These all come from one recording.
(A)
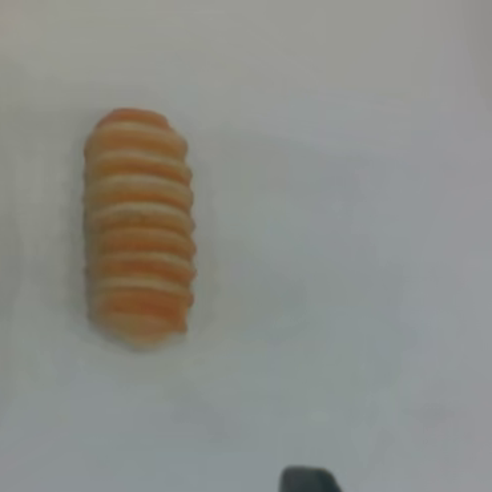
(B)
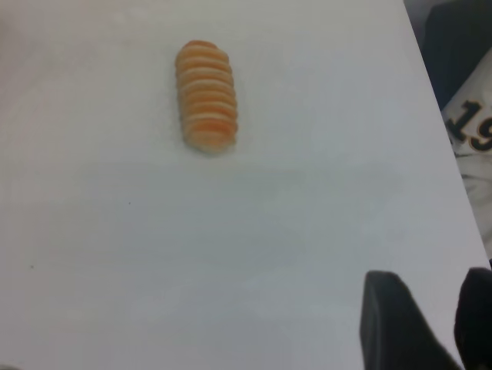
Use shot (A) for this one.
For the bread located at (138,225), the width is 6 cm.
